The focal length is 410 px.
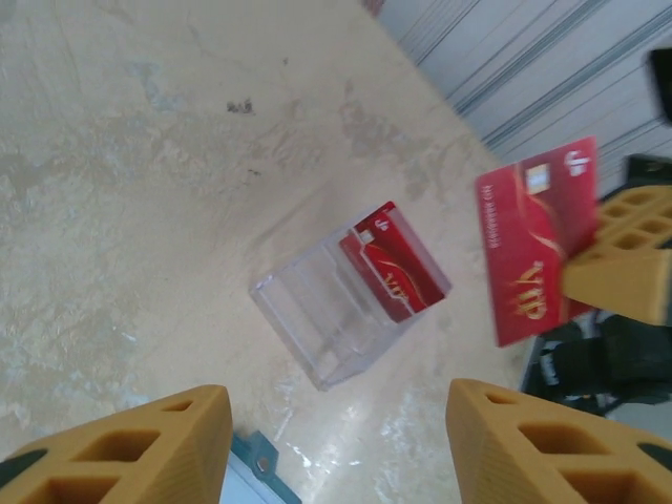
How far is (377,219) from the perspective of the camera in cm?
34.7

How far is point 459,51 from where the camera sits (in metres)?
0.632

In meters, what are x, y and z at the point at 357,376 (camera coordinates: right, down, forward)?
(0.023, 0.113, 0.365)

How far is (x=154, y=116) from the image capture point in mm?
353

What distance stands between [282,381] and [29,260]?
19.7 centimetres

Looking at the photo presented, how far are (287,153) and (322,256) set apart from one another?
11.3 centimetres

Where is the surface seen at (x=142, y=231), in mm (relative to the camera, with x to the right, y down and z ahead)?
(-145, -14, 312)

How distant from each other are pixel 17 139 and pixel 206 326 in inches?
7.45

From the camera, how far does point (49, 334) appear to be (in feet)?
0.844

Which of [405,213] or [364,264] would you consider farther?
[405,213]

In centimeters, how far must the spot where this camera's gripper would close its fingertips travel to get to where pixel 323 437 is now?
26.1

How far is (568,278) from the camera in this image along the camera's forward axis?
17.9cm

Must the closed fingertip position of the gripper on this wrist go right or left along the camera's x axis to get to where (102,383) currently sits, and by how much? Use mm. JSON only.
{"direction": "left", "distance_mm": 149}

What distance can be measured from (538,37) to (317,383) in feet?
1.827

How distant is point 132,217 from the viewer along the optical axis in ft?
1.023

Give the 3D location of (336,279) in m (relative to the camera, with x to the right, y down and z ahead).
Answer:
(0.005, 0.029, 0.392)

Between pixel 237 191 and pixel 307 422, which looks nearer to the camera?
pixel 307 422

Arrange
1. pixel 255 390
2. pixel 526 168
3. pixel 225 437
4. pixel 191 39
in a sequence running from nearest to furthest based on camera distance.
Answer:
pixel 225 437 < pixel 526 168 < pixel 255 390 < pixel 191 39

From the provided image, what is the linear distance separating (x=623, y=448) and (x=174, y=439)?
0.232 feet

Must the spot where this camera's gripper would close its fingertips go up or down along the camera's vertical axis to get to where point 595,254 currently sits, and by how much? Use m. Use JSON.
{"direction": "up", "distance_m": 0.032}

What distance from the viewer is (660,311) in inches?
6.56

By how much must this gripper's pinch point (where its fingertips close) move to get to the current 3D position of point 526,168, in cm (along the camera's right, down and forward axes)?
(7.5, -6.6, 6.4)

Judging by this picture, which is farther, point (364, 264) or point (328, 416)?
point (364, 264)

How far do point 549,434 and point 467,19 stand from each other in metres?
0.665

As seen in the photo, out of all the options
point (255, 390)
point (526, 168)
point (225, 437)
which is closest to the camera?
point (225, 437)

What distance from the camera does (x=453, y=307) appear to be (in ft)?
1.518

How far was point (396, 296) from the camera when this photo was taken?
14.25 inches
